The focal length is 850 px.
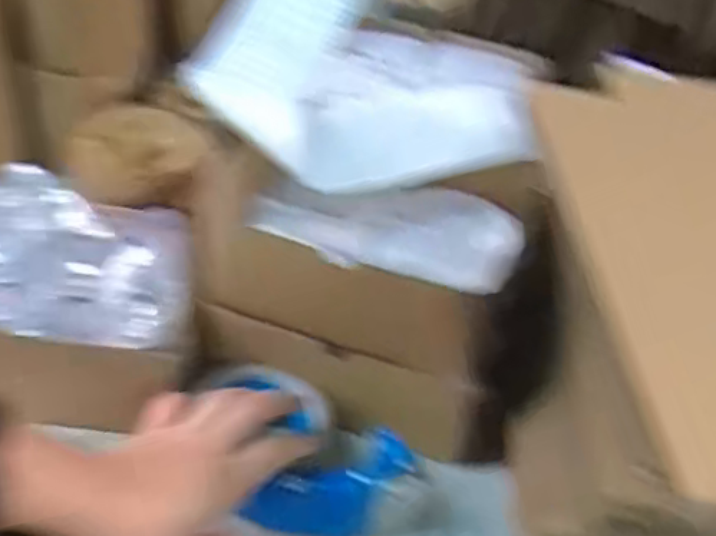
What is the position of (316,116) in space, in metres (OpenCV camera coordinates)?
(-0.030, -0.110, 0.614)

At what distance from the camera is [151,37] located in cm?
73.6

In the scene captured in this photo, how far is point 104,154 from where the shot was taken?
2.318 ft

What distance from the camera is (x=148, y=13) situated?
2.357ft

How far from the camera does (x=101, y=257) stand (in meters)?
0.586

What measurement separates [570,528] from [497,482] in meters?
0.117

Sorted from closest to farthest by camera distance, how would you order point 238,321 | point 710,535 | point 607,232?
point 710,535 < point 607,232 < point 238,321

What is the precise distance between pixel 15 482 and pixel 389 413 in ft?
0.893

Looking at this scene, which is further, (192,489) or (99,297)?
(99,297)

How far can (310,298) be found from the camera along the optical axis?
0.566m

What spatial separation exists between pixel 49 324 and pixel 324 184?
0.682ft

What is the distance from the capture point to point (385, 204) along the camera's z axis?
0.641 m

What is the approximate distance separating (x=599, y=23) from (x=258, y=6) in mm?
270

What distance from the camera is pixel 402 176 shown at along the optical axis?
59.3 cm

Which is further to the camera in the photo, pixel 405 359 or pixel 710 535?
pixel 405 359

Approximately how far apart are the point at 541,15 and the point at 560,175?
253 mm

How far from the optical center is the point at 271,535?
0.548 m

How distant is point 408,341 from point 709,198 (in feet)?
0.655

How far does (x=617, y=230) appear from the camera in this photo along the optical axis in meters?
0.517

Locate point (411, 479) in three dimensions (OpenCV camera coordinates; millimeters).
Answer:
(33, 134, 538)

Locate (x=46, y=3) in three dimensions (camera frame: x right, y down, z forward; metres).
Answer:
(-0.259, -0.220, 0.693)

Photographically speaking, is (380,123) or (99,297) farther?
(380,123)

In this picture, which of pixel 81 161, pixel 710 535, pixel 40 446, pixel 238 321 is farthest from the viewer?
pixel 81 161
